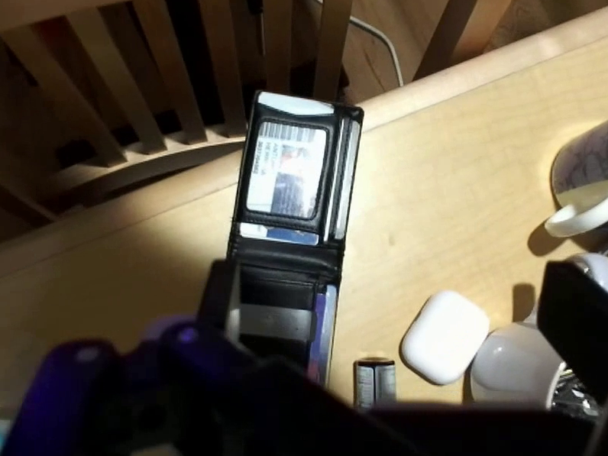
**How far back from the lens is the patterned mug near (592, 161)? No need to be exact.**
It's about 37 cm away.

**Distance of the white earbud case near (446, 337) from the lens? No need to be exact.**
Maybe 39 cm.

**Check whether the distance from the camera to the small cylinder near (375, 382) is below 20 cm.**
No.

